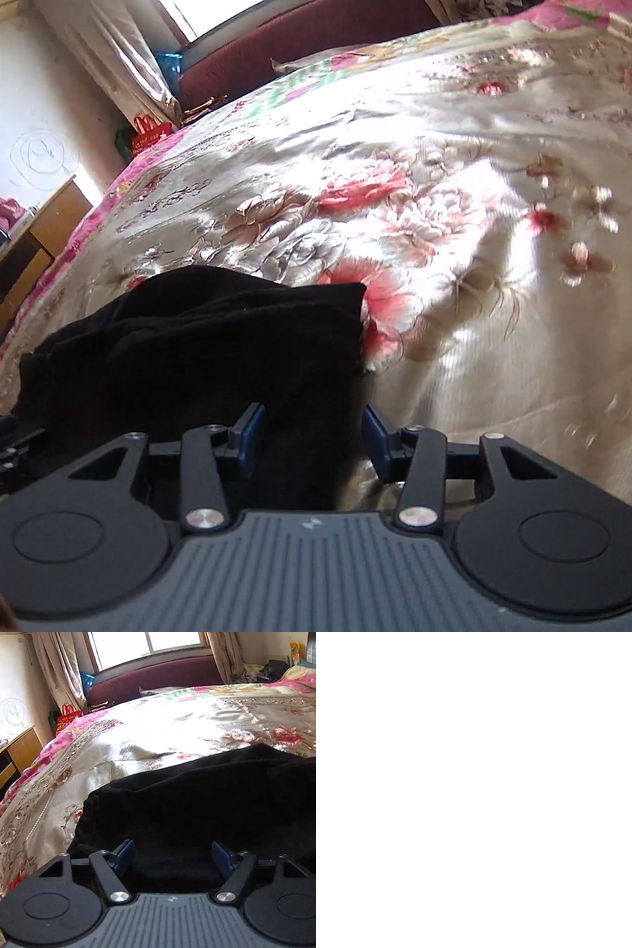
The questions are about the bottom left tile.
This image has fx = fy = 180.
Please identify which of the black pants at (x=219, y=802) and the satin floral bedspread at (x=146, y=734) is nearest the camera. Reply in plain English. -> Between the satin floral bedspread at (x=146, y=734) and the black pants at (x=219, y=802), the nearer to the camera turns out to be the black pants.
Could you estimate how far pixel (x=159, y=729) is from the camera? Reply in plain English. -> The distance between the lens and pixel (x=159, y=729) is 49 cm.
In this picture, how far from the camera is pixel (x=52, y=842)? Reply in plain English. -> The scene depth at pixel (x=52, y=842) is 24 cm.
Measure the straight-line distance from pixel (x=52, y=842) to pixel (x=248, y=871). Reply in plain English. -> The distance separating pixel (x=52, y=842) and pixel (x=248, y=871) is roughly 27 cm.
Relative to the camera, is pixel (x=178, y=729) nearer than pixel (x=248, y=871)? True or false? -> False.
Work out which of pixel (x=31, y=792) and pixel (x=48, y=827) is closer to the camera. Reply in plain English. -> Comparing how far pixel (x=31, y=792) and pixel (x=48, y=827) are from the camera, the nearer is pixel (x=48, y=827).
the depth at pixel (x=213, y=699)? Reply in plain English. -> Measured from the camera, pixel (x=213, y=699) is 69 cm away.
